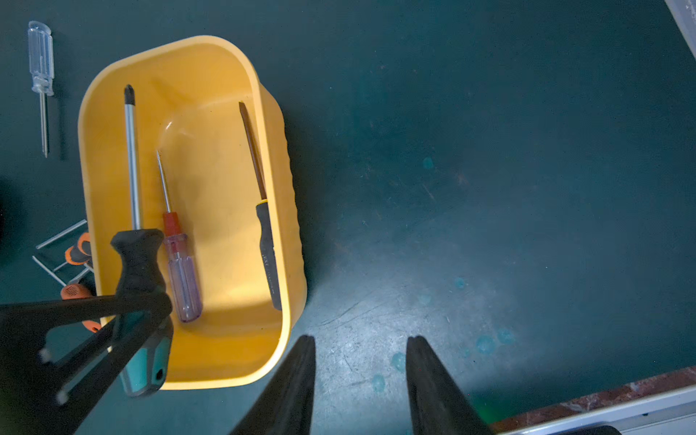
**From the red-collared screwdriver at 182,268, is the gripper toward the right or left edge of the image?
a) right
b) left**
a) right

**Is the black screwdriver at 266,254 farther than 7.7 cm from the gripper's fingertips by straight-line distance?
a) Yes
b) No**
a) Yes

